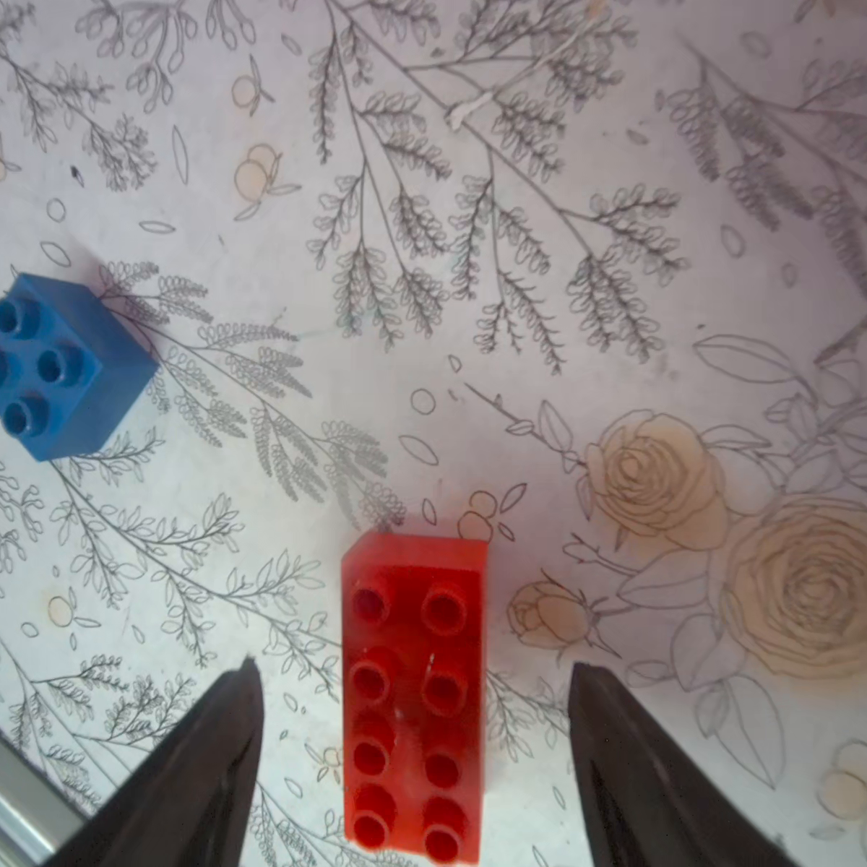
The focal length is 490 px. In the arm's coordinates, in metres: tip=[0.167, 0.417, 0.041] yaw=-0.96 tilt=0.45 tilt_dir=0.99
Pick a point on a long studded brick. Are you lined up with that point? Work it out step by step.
Long studded brick: at (414, 699)
Going straight down, the gripper lands at: (440, 689)
Error right in the picture ≈ -0.006 m
Error up in the picture ≈ -0.005 m
Picture right, in the arm's axes = (cos(yaw), sin(yaw)) = (cos(-0.96), sin(-0.96)) = (0.574, -0.819)
Picture up, in the arm's axes = (-sin(yaw), cos(yaw)) = (0.819, 0.574)
Move = error right * picture right + error up * picture up = -0.006 * (0.574, -0.819) + (-0.005) * (0.819, 0.574) = (-0.008, 0.002) m
New position = tip + move = (0.167, 0.417) + (-0.008, 0.002) = (0.159, 0.419) m
Distance to move = sqrt((-0.008)^2 + 0.002^2) = 0.008 m
Lined up (within 0.02 m)? 0.008 < 0.02, so yes
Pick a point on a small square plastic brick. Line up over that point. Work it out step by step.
Small square plastic brick: at (56, 366)
Going straight down, the gripper lands at: (440, 689)
Error right in the picture ≈ -0.096 m
Error up in the picture ≈ 0.062 m
Picture right, in the arm's axes = (cos(yaw), sin(yaw)) = (cos(-0.96), sin(-0.96)) = (0.574, -0.819)
Picture up, in the arm's axes = (-sin(yaw), cos(yaw)) = (0.819, 0.574)
Move = error right * picture right + error up * picture up = -0.096 * (0.574, -0.819) + 0.062 * (0.819, 0.574) = (-0.004, 0.114) m
New position = tip + move = (0.167, 0.417) + (-0.004, 0.114) = (0.163, 0.531) m
Distance to move = sqrt((-0.004)^2 + 0.114^2) = 0.114 m
Lined up before moving (within 0.02 m)? 0.114 >= 0.02, so no
